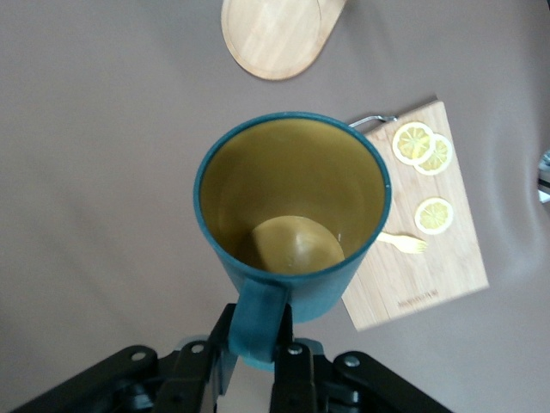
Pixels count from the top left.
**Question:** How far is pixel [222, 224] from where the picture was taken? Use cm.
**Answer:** Approximately 18 cm

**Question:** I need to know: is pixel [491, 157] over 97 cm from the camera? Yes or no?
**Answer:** No

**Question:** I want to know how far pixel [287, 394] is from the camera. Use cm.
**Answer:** Approximately 9 cm

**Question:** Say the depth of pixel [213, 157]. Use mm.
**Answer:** Approximately 150 mm

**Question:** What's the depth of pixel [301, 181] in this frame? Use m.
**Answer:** Approximately 0.19 m

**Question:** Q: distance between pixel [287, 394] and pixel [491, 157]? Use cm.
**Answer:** Approximately 53 cm

